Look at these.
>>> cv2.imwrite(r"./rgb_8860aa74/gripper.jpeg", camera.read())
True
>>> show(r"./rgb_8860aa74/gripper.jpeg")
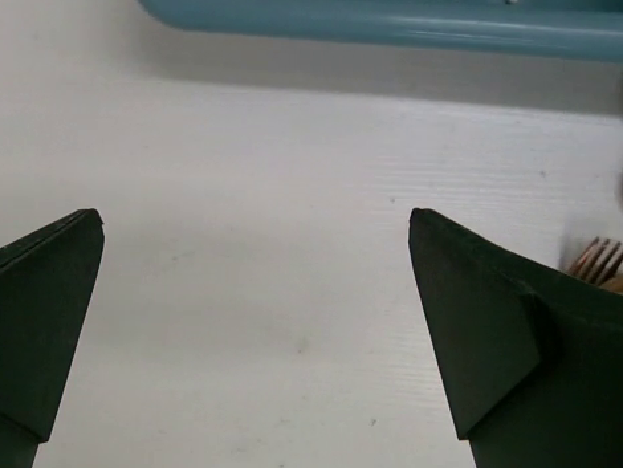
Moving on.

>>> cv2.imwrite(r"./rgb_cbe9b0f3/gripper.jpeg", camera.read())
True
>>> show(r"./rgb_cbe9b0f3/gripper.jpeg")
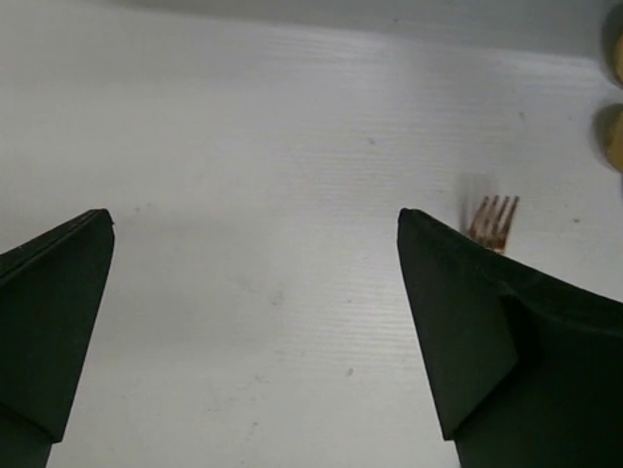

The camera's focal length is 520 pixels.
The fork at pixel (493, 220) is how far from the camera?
30.5cm
